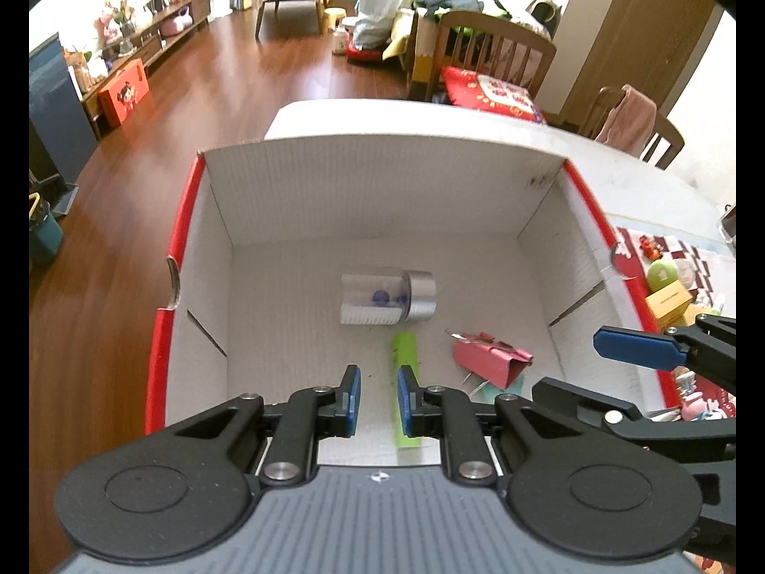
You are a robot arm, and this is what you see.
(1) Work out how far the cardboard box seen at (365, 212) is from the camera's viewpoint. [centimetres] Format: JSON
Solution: {"value_cm": 25.9}
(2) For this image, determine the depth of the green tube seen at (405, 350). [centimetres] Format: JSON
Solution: {"value_cm": 23.0}
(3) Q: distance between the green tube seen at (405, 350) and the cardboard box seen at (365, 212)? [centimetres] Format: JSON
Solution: {"value_cm": 11.3}
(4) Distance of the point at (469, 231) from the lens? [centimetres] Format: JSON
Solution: {"value_cm": 29.5}
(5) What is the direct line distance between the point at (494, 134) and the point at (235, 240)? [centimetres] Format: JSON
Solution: {"value_cm": 36.2}
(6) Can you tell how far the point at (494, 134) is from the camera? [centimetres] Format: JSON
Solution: {"value_cm": 40.2}
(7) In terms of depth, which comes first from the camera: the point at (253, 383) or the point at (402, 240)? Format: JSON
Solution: {"value": "point at (253, 383)"}
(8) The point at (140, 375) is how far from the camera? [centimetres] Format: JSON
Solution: {"value_cm": 86.7}
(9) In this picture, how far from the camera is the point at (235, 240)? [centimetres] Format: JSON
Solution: {"value_cm": 25.8}
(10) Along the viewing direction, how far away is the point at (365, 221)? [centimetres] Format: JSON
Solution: {"value_cm": 26.8}
